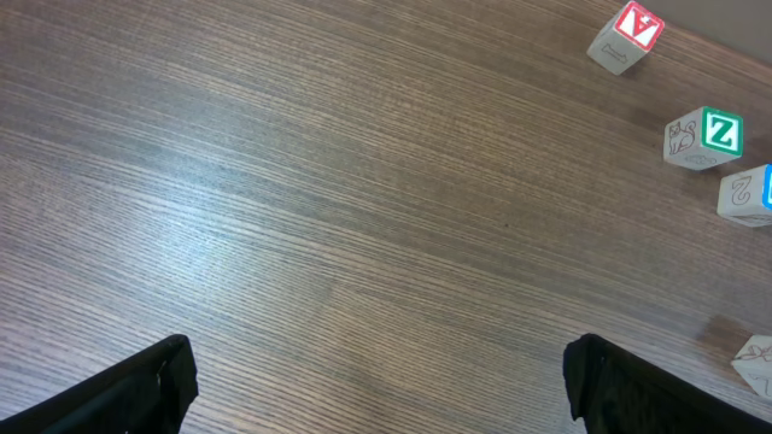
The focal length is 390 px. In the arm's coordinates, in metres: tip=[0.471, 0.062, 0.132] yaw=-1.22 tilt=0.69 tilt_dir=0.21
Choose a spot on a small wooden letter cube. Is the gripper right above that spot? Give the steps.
Small wooden letter cube: pixel (746, 193)
Where the gripper would land: (357, 326)
Offset right in the picture ≈ 0.259 m
Offset up in the picture ≈ 0.087 m
Picture right, in the arm's axes = (cos(yaw), sin(yaw)) = (cos(-1.22), sin(-1.22)) = (0.344, -0.939)
Picture up, in the arm's axes = (-sin(yaw), cos(yaw)) = (0.939, 0.344)
Move = offset right × picture right + offset up × picture up = 0.259 × (0.344, -0.939) + 0.087 × (0.939, 0.344) = (0.171, -0.213) m
Goal = tip + move = (0.471, 0.062) + (0.171, -0.213) = (0.642, -0.151) m
Length of the move = √(0.171² + (-0.213)²) = 0.273 m
Lined up (within 0.02 m)? 0.273 ≥ 0.02, so no
